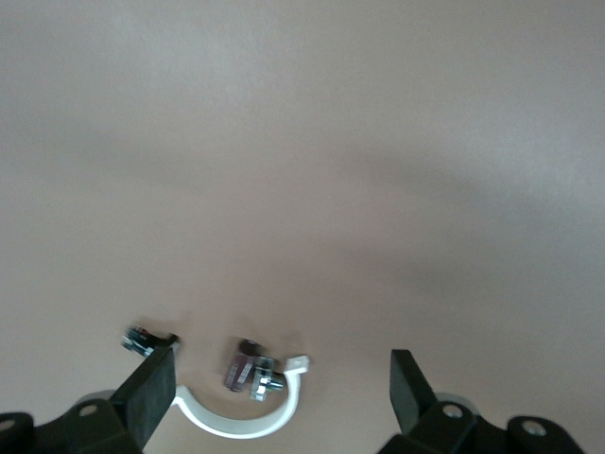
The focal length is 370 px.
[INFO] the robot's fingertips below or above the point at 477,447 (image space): above
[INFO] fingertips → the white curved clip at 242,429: 397mm
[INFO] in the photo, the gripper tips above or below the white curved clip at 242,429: above
